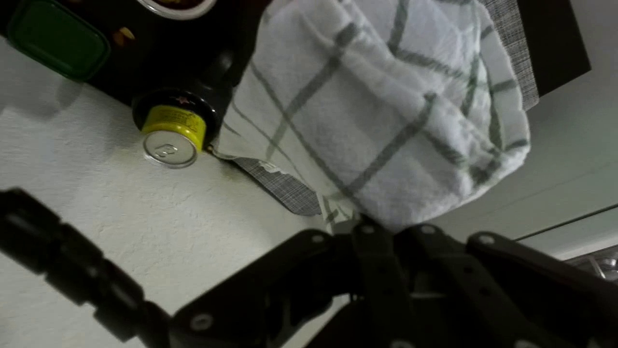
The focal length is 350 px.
| camera-to-spot at <420, 210> distance | 13 centimetres |
| the spot at <7, 163> z distance from camera | 37 centimetres |
| estimated 3D distance, the spot at <7, 163> to the spot at <420, 210> | 43 centimetres |
